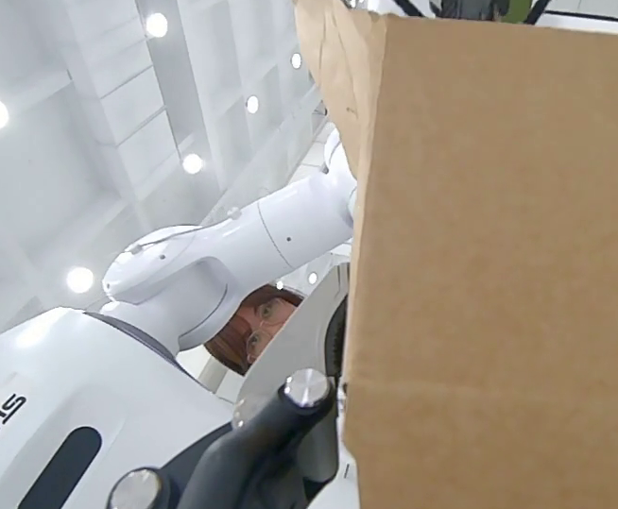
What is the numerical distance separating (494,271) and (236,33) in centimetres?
652.7

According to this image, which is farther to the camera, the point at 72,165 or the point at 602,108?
the point at 72,165

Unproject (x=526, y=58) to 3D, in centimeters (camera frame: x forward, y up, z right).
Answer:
(7.2, 3.4, 3.7)

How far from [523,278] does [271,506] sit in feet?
0.174

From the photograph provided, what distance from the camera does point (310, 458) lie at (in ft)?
0.260

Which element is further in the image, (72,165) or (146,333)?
(72,165)

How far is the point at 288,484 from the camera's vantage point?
7.6cm

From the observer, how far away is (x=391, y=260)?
0.206 feet

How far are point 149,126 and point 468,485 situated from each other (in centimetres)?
533.6

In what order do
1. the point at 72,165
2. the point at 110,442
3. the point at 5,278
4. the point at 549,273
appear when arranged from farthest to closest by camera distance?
the point at 72,165 > the point at 5,278 > the point at 110,442 > the point at 549,273

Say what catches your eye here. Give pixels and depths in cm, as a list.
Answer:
- carton [600,368]: 5.1 cm

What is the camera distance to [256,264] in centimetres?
52.2

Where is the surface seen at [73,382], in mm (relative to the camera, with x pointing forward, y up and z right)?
(354, -95, -174)

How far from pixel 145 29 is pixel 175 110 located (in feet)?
2.854

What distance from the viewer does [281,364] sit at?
0.098 m

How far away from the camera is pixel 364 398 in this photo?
5.6 cm

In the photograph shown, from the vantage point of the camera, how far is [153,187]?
5048mm

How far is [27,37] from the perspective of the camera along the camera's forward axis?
423.6 centimetres
